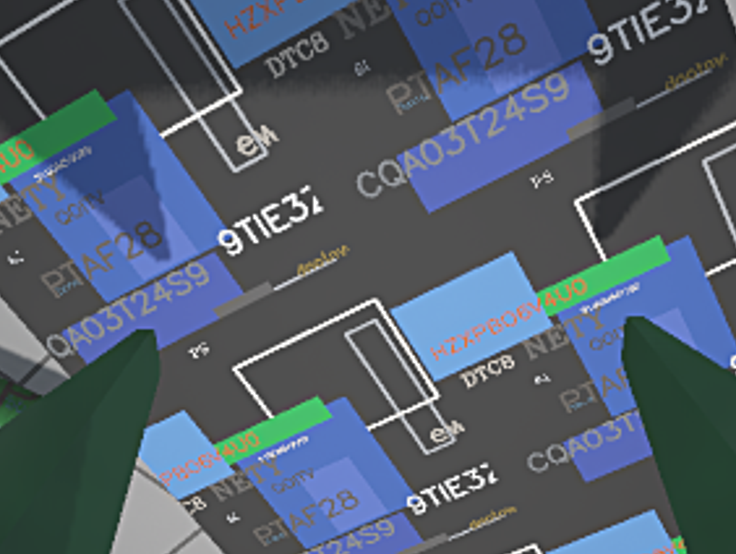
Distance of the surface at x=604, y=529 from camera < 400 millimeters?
Yes.

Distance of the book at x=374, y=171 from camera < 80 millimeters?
No.

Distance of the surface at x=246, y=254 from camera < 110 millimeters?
No.

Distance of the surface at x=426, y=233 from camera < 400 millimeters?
Yes.

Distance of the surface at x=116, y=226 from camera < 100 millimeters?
No.

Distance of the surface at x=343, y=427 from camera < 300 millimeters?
Yes.

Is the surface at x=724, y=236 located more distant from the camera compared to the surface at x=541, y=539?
No.

